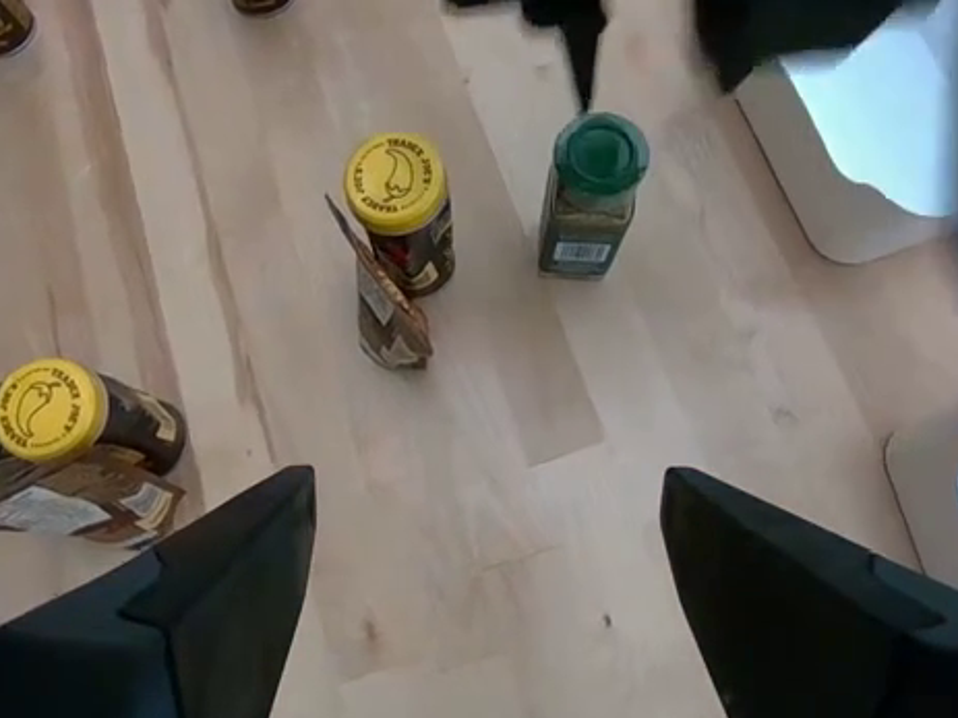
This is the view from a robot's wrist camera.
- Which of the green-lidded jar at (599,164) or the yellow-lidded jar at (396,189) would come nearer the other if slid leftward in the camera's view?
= the green-lidded jar
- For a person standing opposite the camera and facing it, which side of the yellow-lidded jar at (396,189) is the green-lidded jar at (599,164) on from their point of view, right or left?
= left
